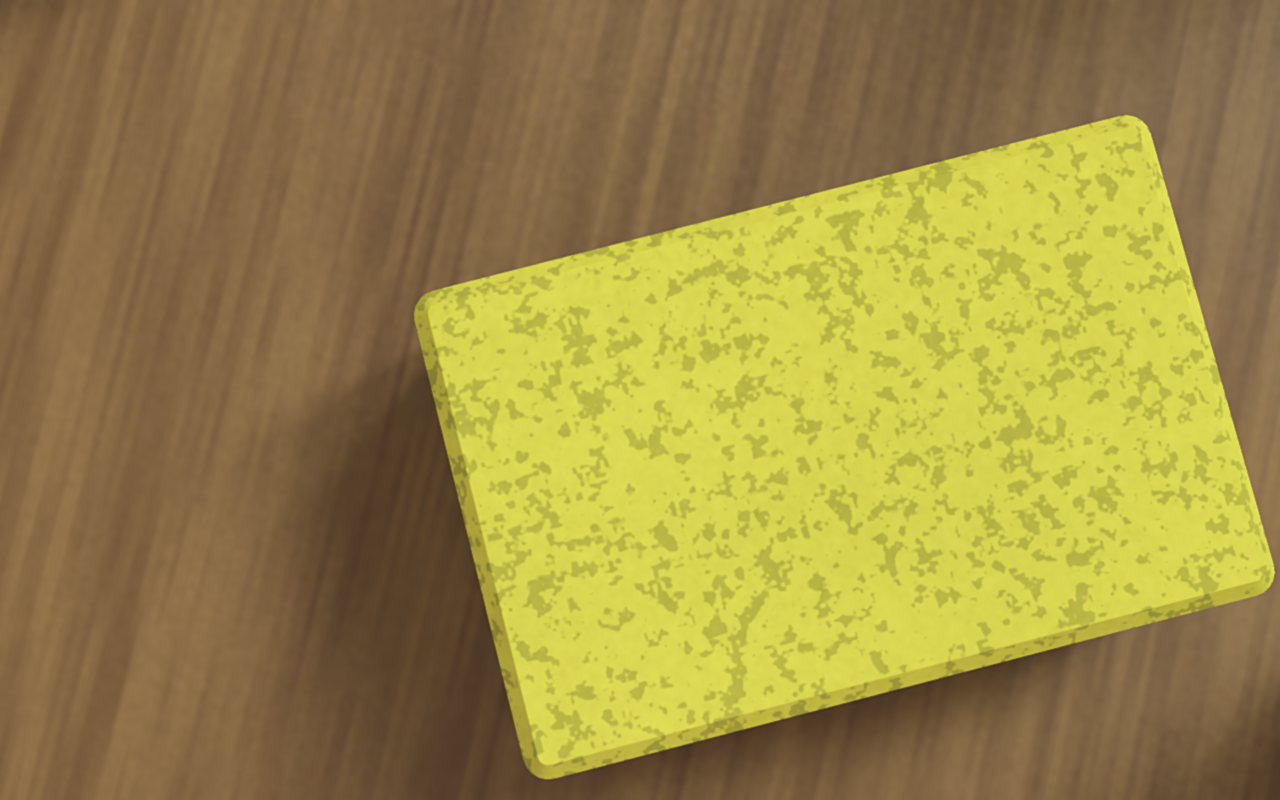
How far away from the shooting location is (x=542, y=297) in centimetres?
20.3

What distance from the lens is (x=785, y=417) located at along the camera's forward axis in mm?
201

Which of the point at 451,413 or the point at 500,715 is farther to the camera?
the point at 500,715

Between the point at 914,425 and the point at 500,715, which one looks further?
the point at 500,715

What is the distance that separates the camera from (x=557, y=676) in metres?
0.199

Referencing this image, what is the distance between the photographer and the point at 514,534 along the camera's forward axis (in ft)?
0.657

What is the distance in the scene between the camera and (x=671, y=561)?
20.0 centimetres

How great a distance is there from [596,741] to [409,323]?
7.4cm

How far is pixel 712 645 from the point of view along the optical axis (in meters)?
0.199

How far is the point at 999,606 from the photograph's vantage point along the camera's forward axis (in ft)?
0.655

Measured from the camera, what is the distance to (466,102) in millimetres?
244

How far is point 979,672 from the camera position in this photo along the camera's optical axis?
23.7 centimetres

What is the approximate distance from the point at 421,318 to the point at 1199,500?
99 millimetres

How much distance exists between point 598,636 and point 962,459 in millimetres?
50

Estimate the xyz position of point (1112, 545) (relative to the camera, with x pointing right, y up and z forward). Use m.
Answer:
(0.058, -0.018, 0.200)

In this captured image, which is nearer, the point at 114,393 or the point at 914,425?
the point at 914,425

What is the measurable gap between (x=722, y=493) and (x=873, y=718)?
5.6 cm

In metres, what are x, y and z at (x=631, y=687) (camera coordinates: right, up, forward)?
(-0.001, -0.035, 0.199)

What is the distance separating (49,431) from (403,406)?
52 millimetres

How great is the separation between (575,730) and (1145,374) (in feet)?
0.273

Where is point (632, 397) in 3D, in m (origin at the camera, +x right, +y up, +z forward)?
(-0.001, 0.000, 0.202)
